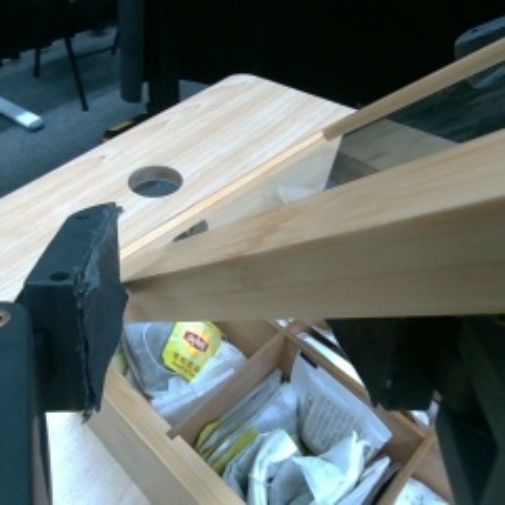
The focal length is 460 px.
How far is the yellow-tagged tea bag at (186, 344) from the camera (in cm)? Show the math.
Physical size ≈ 2.4 cm
Edges: (171, 337), (211, 357)
Apparent size = √((211 - 171)² + (357 - 337)²) = 45 px
Depth = focal length × physical size / apparent size = 460 × 2.4 / 45 = 24.5 cm
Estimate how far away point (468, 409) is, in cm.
6.9
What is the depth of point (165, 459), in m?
0.168
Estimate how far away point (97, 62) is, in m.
2.193
